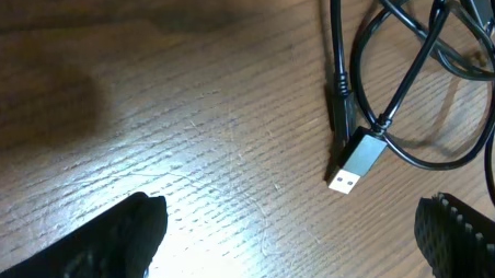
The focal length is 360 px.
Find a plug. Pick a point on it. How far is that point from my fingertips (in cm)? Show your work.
Where the fingertips would meet: at (290, 214), depth: about 9.5 cm
Plug: at (363, 149), depth: about 16.6 cm
Forward = object depth - fingertip depth = 16.6 - 9.5 = 7.1 cm
Right of the fingertips: about 3.3 cm
Down from the fingertips: about -0.5 cm
Total distance = sqrt(forward^2 + right^2 + down^2) = sqrt(7.1^2 + 3.3^2 + (-0.5)^2) = 7.8 cm
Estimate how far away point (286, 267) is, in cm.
16.6
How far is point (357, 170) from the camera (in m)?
0.17
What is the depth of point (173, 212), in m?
0.13
